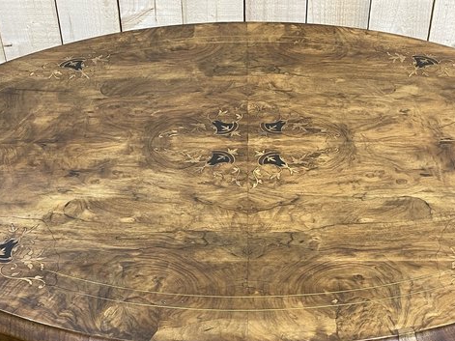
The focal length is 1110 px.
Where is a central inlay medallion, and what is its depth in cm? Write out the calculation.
Location: (250, 145)
Edges: (150, 145), (345, 143)
Span in the image = √((345 − 150)² + (145 − 143)²) = 195 px
Actual span ≈ 42.0 cm
Depth = focal length × actual span ÷ span in the image = 1110 × 42.0 ÷ 195 = 239.1 cm
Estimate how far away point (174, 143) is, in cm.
240.1
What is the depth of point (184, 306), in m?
1.973
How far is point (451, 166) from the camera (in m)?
2.301
